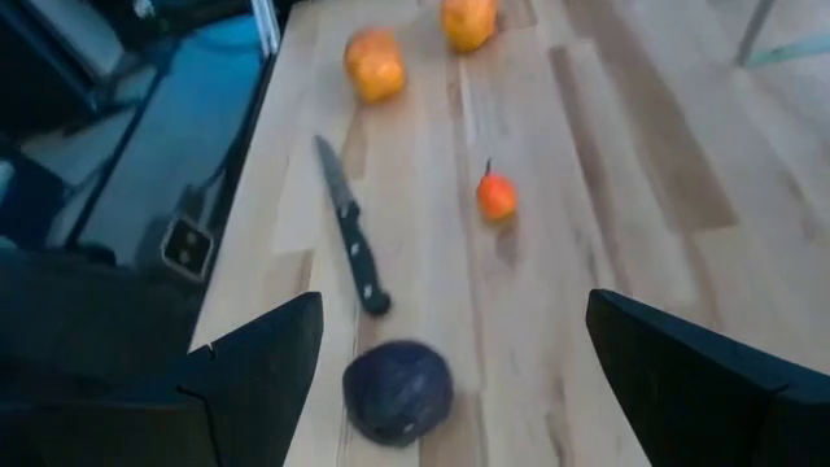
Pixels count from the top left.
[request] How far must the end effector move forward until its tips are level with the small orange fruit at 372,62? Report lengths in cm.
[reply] 33.2
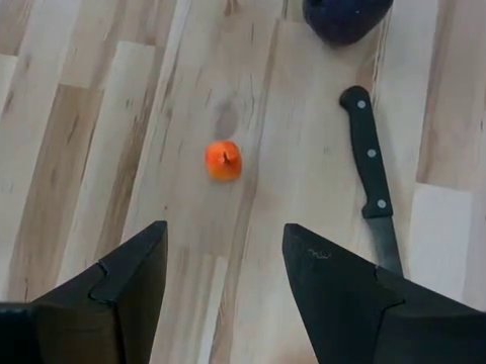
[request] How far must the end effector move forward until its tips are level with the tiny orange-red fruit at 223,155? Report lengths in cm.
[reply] 14.0
